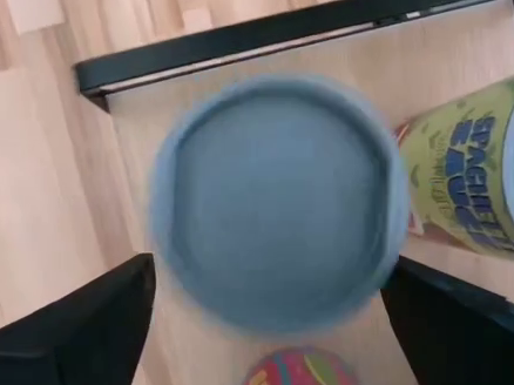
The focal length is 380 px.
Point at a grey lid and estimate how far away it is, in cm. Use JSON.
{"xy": [279, 201], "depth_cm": 10.3}
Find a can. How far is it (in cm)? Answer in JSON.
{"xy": [506, 154], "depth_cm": 9.7}
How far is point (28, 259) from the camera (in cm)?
32.5
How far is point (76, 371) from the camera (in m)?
0.064
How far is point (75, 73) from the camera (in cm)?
14.5
